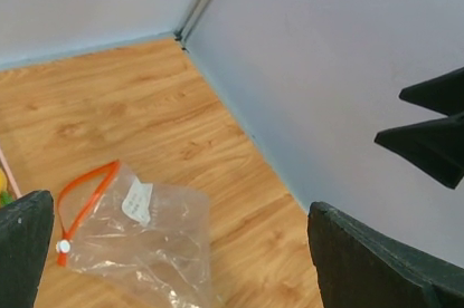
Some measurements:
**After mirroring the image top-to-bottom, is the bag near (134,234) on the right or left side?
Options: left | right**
left

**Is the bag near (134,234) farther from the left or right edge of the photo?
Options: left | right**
right

